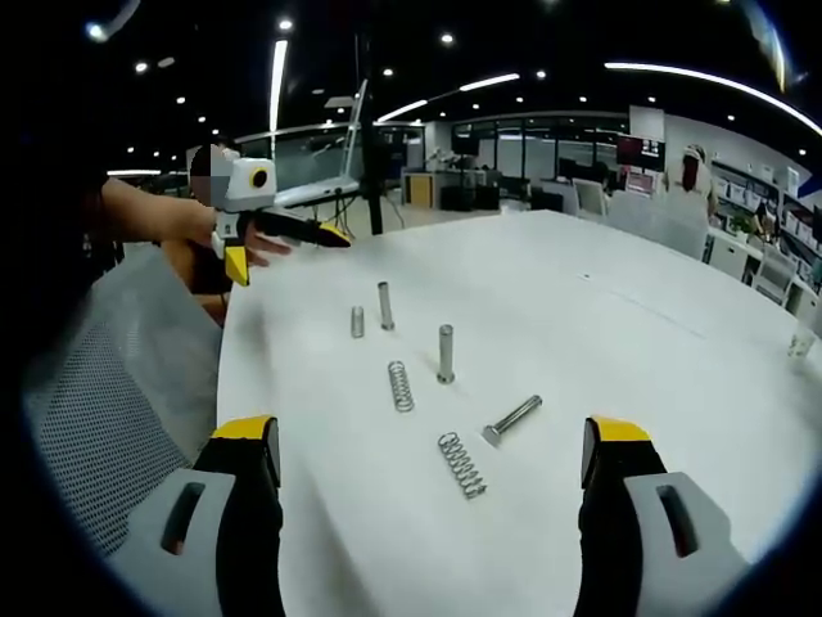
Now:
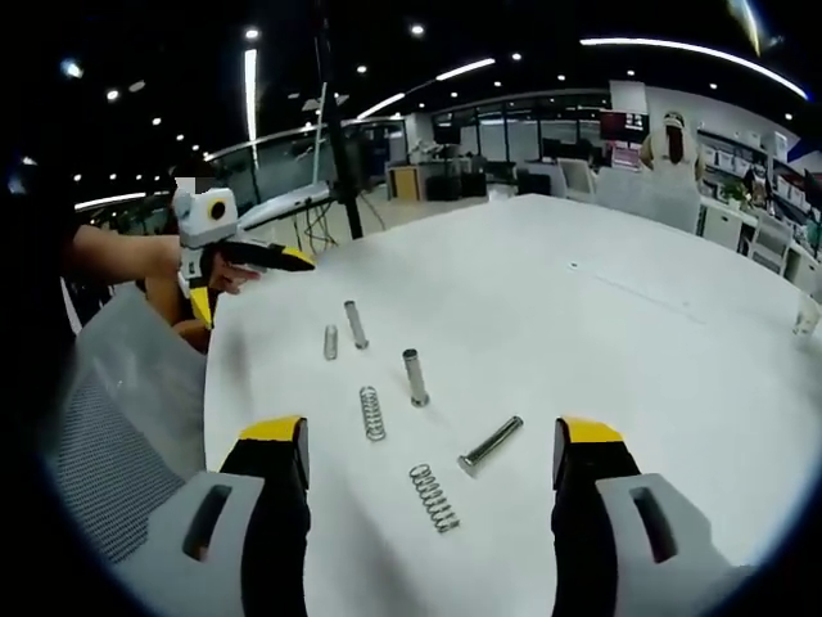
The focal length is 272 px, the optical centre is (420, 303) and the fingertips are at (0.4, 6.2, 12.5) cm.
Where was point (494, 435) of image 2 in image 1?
[517, 410]
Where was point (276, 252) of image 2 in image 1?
[313, 227]
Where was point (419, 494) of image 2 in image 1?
[447, 461]
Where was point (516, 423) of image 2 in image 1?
[536, 401]
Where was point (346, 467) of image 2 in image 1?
[374, 434]
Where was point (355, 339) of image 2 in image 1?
[382, 320]
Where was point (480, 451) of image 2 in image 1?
[505, 423]
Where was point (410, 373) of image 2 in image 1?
[442, 349]
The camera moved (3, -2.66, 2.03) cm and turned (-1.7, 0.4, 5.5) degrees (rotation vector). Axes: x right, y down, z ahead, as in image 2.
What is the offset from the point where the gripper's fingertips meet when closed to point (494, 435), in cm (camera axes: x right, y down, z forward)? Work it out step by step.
Same point in image 1: (517, 410)
Lens distortion: too large to triangulate
Estimated depth ~ 18.9 cm
Right of the camera ~ 5.7 cm
Down from the camera ~ 10.3 cm
From the fingertips = (right, down, depth) - fingertips = (5.7, 10.3, 18.9) - (0.4, 6.2, 12.5) = (5.3, 4.1, 6.4) cm
Would closing now pinch that exact spot? no
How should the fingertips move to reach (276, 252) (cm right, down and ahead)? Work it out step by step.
Same point in image 1: (313, 227)
Lens distortion: too large to triangulate
Estimated depth ~ 28.5 cm
Right of the camera ~ -17.0 cm
Down from the camera ~ -6.0 cm
From the fingertips = (right, down, depth) - fingertips = (-17.0, -6.0, 28.5) - (0.4, 6.2, 12.5) = (-17.4, -12.2, 16.0) cm
Would closing now pinch that exact spot? no
